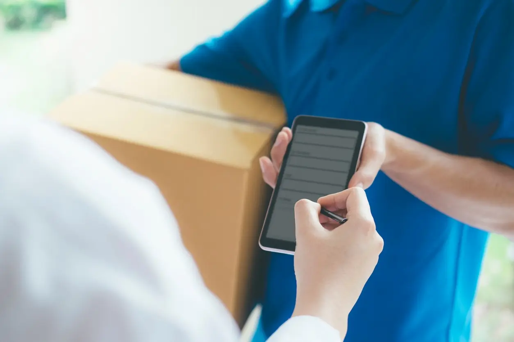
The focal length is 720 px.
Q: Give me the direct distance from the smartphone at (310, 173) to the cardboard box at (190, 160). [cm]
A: approx. 13.7 centimeters
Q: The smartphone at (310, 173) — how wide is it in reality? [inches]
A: approx. 2.9 inches
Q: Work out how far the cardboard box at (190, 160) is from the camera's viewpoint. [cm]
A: approx. 81.7 centimeters
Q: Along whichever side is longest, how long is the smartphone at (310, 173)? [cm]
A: approx. 16.6 centimeters
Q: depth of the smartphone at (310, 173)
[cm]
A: approx. 79.4 centimeters
